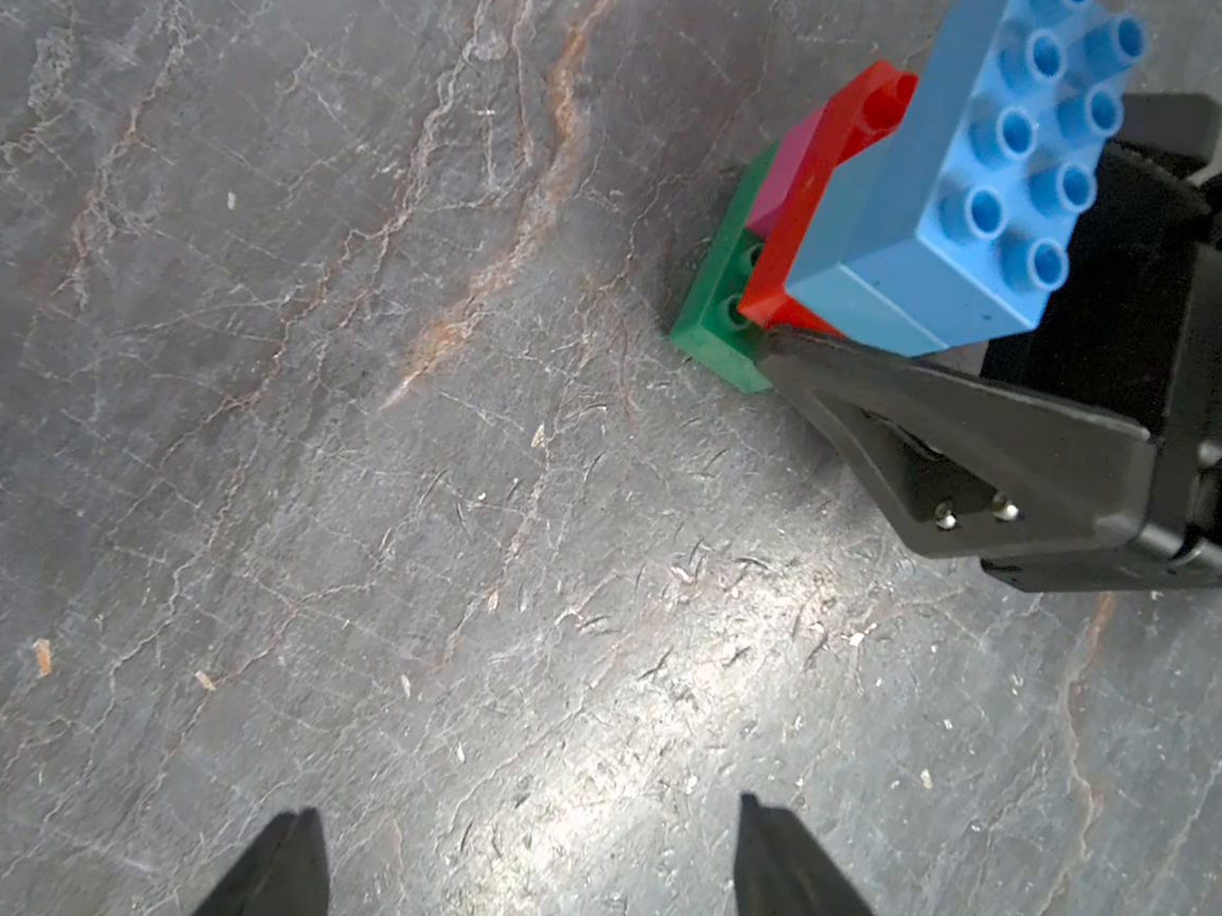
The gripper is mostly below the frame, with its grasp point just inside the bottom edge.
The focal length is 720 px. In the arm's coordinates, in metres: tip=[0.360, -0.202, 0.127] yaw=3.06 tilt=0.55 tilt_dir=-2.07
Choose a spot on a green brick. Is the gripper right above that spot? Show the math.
Green brick: at (710, 321)
Going straight down, the gripper lands at: (424, 660)
Gap right in the picture ≈ 0.078 m
Gap up in the picture ≈ 0.090 m
Picture right, in the arm's axes = (cos(yaw), sin(yaw)) = (cos(3.06), sin(3.06)) = (-0.997, 0.082)
Picture up, in the arm's axes = (-sin(yaw), cos(yaw)) = (-0.082, -0.997)
Move = gap right × picture right + gap up × picture up = 0.078 × (-0.997, 0.082) + 0.090 × (-0.082, -0.997) = (-0.085, -0.083) m
Target = tip + move = (0.360, -0.202) + (-0.085, -0.083) = (0.275, -0.285) m
Length of the move = √((-0.085)² + (-0.083)²) = 0.119 m
Lined up (within 0.02 m)? 0.119 ≥ 0.02, so no
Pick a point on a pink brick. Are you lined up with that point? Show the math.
Pink brick: at (790, 160)
Going straight down, the gripper lands at: (424, 660)
Gap right in the picture ≈ 0.092 m
Gap up in the picture ≈ 0.127 m
Picture right, in the arm's axes = (cos(yaw), sin(yaw)) = (cos(3.06), sin(3.06)) = (-0.997, 0.082)
Picture up, in the arm's axes = (-sin(yaw), cos(yaw)) = (-0.082, -0.997)
Move = gap right × picture right + gap up × picture up = 0.092 × (-0.997, 0.082) + 0.127 × (-0.082, -0.997) = (-0.102, -0.119) m
Target = tip + move = (0.360, -0.202) + (-0.102, -0.119) = (0.258, -0.321) m
Length of the move = √((-0.102)² + (-0.119)²) = 0.157 m
Lined up (within 0.02 m)? 0.157 ≥ 0.02, so no
